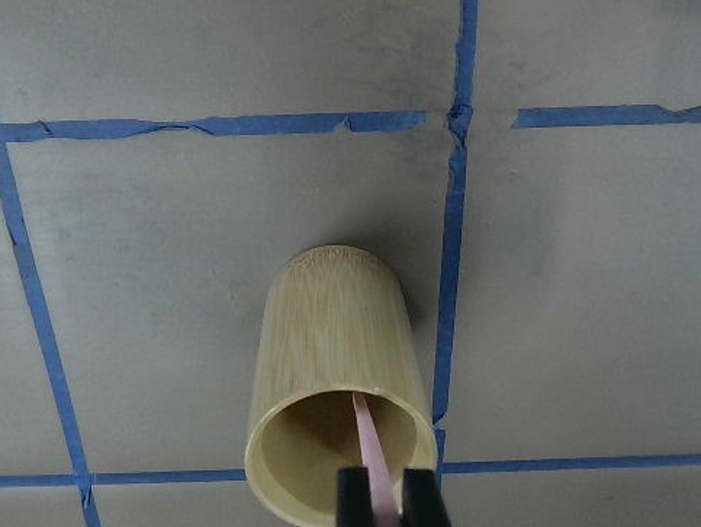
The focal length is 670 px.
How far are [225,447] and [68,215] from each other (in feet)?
0.594

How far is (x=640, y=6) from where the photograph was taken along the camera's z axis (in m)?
0.319

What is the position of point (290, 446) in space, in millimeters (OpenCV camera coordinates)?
(-28, 87, 318)

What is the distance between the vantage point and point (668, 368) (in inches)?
16.50

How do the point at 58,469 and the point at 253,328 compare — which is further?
the point at 58,469

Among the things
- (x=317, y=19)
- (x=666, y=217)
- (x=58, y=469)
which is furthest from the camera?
(x=58, y=469)

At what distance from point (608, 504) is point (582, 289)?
0.597 ft

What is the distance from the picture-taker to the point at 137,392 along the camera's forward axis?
1.362 feet

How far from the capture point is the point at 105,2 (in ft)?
1.015

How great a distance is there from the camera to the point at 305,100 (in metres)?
0.334

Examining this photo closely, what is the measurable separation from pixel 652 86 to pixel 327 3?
0.167m

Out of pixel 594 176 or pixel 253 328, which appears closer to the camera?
pixel 594 176

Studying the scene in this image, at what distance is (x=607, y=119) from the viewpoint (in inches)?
13.53

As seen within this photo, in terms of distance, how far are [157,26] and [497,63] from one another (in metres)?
0.164

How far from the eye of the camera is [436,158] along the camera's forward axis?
351 millimetres

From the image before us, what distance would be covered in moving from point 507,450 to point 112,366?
0.260 metres

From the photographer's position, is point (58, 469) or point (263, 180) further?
point (58, 469)

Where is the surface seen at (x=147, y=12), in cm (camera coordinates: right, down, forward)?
(-9.5, -11.7, 31.2)

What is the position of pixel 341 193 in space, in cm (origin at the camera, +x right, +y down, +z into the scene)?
(-0.5, -3.7, 35.8)

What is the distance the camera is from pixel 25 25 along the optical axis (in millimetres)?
313

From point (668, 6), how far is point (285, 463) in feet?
0.918

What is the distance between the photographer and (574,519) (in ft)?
1.574

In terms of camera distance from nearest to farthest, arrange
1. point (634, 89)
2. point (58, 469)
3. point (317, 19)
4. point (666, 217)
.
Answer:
point (317, 19) → point (634, 89) → point (666, 217) → point (58, 469)
